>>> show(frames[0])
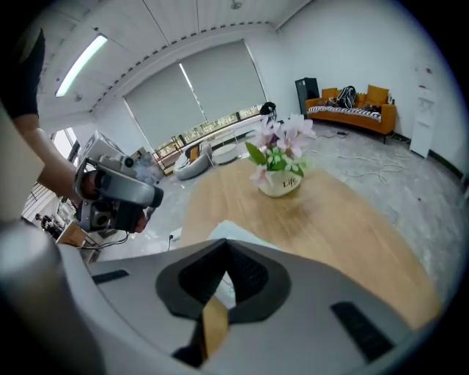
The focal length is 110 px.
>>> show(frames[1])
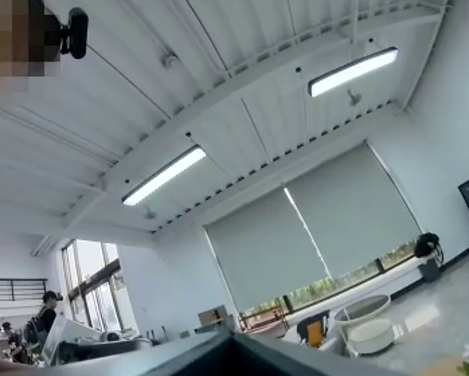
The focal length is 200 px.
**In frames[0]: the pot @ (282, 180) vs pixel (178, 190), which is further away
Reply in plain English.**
Of the pot @ (282, 180) and pixel (178, 190), the more remote from the camera is pixel (178, 190).

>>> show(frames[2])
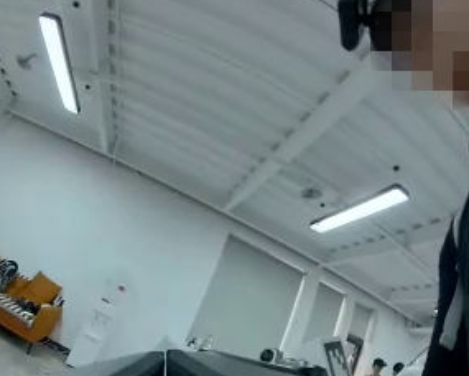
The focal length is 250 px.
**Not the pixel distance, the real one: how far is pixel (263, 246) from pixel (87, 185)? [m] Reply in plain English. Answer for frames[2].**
Pixel (263, 246) and pixel (87, 185) are 2.94 m apart.

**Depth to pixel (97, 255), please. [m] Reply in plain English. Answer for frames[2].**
Relative to the camera, pixel (97, 255) sits at a depth of 2.90 m.

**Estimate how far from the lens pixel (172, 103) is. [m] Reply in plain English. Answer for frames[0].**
Measured from the camera, pixel (172, 103) is 2.36 m away.

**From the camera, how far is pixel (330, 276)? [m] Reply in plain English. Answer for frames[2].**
The z-distance from the camera to pixel (330, 276) is 4.41 m.

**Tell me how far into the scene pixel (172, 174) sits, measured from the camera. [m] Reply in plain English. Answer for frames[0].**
The depth of pixel (172, 174) is 2.75 m.

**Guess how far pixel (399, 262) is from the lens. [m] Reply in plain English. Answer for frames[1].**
The camera's distance to pixel (399, 262) comes out to 2.72 m.

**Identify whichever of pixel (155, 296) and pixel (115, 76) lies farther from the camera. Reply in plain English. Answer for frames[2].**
From the camera's viewpoint, the farther of pixel (155, 296) and pixel (115, 76) is pixel (155, 296).

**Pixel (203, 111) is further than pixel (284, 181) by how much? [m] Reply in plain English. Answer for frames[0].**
Pixel (203, 111) is more remote from the camera than pixel (284, 181) by 2.38 m.

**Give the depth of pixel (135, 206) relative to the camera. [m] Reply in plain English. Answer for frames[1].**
The camera sees pixel (135, 206) at a depth of 3.22 m.

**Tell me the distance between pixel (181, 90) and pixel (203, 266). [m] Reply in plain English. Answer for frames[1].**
distance from pixel (181, 90) to pixel (203, 266) is roughly 3.10 m

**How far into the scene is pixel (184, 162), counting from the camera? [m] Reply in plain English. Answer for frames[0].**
From the lens, pixel (184, 162) is about 2.26 m away.

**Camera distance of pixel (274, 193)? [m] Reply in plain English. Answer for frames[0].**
The range from the camera to pixel (274, 193) is 0.29 m.

